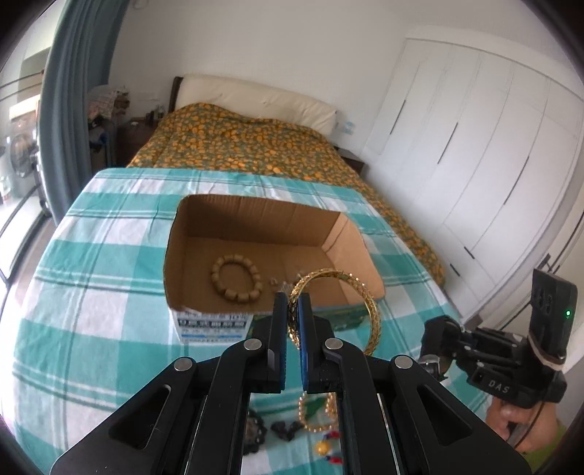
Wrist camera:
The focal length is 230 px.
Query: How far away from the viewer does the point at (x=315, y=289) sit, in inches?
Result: 14.5
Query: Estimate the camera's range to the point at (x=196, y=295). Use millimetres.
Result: 293
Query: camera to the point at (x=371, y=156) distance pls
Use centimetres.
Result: 259.1
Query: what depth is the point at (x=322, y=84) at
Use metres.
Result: 2.002
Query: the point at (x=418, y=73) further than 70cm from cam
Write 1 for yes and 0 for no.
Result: 1
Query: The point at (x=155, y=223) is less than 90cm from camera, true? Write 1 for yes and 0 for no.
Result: 1
